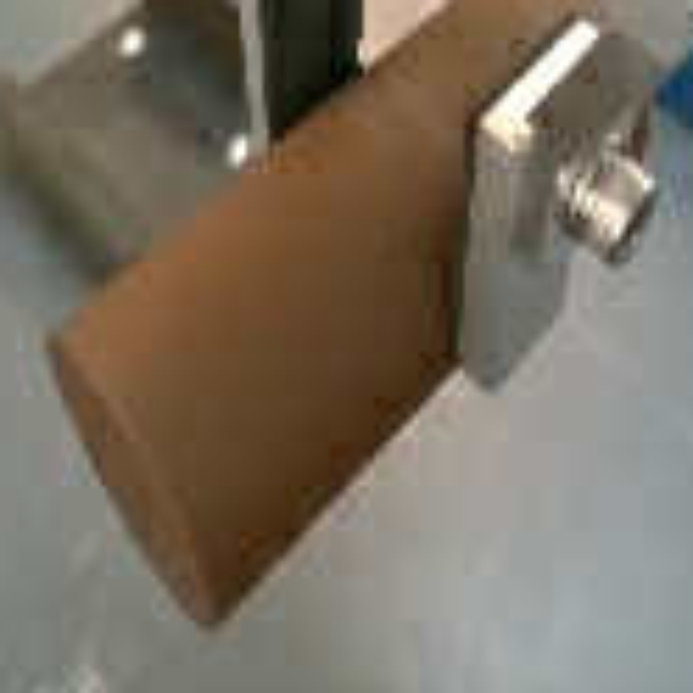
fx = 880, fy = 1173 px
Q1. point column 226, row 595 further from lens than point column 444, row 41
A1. No

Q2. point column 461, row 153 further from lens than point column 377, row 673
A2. No

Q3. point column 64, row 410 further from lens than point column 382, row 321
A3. Yes

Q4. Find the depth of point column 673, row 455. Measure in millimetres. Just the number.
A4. 329

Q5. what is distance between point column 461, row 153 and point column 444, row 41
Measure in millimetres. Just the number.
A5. 20

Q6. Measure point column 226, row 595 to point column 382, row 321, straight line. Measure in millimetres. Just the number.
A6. 36

